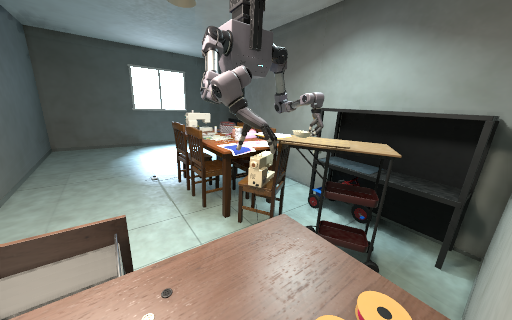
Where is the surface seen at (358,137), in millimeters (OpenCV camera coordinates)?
(1260, -276, 2438)

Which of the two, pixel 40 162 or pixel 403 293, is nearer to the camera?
pixel 403 293

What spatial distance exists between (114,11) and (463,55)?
436.0 centimetres

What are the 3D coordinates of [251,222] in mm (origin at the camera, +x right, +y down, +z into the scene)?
(-49, 678, 2152)

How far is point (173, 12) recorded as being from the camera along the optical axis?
2.960m

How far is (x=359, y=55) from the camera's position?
233.2 cm

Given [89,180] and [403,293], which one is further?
[89,180]

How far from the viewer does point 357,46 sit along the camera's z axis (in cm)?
233.8

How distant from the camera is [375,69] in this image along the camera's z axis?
7.268ft

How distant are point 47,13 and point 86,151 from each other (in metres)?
2.652

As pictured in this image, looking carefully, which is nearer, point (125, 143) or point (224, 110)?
point (125, 143)

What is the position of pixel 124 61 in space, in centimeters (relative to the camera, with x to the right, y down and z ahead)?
(-320.4, -240.0, 483.3)

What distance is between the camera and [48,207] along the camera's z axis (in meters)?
2.247

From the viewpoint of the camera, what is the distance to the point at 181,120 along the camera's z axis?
19.558 ft

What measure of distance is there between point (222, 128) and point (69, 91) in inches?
157.45

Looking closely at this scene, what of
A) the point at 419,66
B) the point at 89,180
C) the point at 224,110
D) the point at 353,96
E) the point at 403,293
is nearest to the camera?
the point at 403,293

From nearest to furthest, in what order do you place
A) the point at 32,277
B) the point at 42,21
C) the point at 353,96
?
the point at 32,277, the point at 353,96, the point at 42,21

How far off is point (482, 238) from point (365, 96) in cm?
169.2

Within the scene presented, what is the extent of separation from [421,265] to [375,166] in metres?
1.042

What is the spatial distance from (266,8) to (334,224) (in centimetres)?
285.3

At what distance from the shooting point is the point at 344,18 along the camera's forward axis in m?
2.418

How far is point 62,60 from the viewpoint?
13.838 ft

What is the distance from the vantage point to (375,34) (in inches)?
85.58
